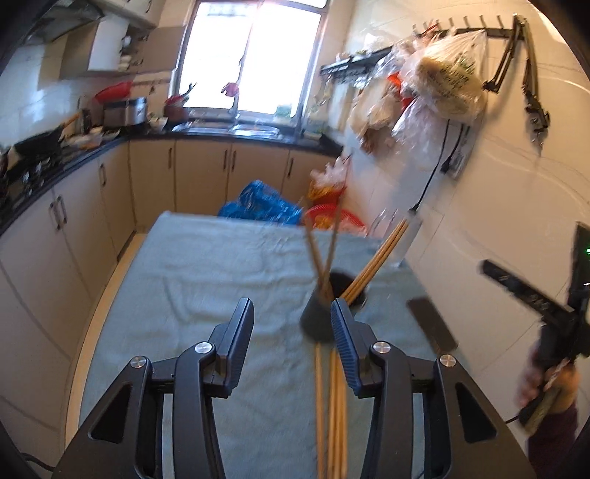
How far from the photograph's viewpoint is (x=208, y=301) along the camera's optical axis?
37.1cm

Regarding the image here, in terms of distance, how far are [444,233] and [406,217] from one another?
0.206 metres

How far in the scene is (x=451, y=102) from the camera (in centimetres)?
41.4

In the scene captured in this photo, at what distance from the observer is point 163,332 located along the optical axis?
0.294 m

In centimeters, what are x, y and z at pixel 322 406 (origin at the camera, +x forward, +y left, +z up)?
(26.3, -4.2, -22.9)

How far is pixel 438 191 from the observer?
2.095 ft

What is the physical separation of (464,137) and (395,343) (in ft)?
2.105

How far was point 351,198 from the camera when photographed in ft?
4.137

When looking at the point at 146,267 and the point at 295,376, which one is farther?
the point at 146,267

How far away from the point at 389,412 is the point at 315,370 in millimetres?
303

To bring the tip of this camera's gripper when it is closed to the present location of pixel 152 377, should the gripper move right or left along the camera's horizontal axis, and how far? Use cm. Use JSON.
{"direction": "left", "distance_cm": 5.1}

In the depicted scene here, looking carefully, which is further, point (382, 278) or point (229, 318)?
point (382, 278)

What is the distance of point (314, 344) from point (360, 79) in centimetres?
144.5

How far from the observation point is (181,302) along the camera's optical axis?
0.350m

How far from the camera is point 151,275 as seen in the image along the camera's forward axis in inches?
14.83

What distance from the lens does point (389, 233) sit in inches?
21.92

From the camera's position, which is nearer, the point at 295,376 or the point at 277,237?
the point at 295,376

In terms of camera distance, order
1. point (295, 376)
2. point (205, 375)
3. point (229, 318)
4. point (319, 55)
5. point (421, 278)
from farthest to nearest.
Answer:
point (319, 55), point (421, 278), point (229, 318), point (295, 376), point (205, 375)

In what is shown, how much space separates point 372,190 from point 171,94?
177.4 centimetres

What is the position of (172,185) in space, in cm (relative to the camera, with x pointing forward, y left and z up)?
(134.7, 82.1, 40.6)

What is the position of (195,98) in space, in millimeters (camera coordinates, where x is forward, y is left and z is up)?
(1508, 840, 1265)

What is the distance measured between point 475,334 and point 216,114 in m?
2.143

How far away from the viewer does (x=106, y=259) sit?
103.2 cm

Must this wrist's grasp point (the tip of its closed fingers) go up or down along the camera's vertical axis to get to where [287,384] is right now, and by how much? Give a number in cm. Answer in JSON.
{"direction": "down", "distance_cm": 16.5}

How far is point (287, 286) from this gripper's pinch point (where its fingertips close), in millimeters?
322

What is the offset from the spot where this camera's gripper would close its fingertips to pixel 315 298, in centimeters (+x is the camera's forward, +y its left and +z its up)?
(19.2, -3.2, -4.2)

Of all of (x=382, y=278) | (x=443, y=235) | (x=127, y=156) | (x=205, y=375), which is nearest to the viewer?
(x=205, y=375)
